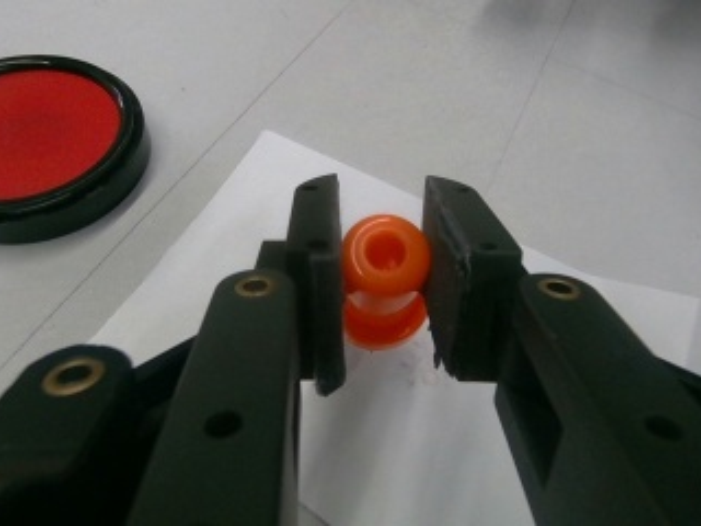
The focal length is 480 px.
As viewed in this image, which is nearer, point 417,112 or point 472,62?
point 417,112

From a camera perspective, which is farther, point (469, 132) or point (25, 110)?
point (469, 132)

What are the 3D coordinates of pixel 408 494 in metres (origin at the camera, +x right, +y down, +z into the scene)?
(0.014, 0.056, 0.115)

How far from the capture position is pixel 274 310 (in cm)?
6.5

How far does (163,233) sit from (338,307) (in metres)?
0.09

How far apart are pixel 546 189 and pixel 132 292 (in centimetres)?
14.3

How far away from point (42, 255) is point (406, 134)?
0.414 ft

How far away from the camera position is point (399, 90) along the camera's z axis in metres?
0.19

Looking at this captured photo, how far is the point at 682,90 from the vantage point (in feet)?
0.70

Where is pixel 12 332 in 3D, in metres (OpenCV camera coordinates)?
(-0.089, 0.018, 0.124)

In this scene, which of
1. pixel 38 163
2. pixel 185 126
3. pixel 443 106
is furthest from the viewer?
pixel 443 106

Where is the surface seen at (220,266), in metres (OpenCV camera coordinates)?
(-0.039, 0.001, 0.141)

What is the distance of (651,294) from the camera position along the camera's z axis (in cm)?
15.4

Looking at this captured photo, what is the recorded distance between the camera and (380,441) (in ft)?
0.40

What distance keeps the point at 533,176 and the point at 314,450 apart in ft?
0.41

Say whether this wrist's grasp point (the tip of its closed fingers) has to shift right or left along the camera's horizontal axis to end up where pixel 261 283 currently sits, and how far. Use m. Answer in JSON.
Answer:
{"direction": "left", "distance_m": 0.018}

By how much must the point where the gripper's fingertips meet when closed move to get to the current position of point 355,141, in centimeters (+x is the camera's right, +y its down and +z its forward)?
(-0.2, -4.0, 6.6)

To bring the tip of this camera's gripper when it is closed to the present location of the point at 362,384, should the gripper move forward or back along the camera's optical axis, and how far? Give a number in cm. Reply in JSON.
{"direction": "forward", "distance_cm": 2.0}

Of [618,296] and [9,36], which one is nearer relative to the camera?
[618,296]

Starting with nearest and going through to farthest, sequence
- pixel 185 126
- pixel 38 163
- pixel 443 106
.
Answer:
pixel 38 163
pixel 185 126
pixel 443 106

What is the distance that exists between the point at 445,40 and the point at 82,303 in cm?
18.0

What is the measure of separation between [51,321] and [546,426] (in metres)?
0.12

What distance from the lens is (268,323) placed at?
62 mm

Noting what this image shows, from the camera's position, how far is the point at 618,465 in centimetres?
4.4

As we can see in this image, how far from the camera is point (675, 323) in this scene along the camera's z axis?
0.490ft

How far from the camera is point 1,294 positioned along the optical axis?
0.423ft

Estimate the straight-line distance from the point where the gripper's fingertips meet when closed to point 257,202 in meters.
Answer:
0.06
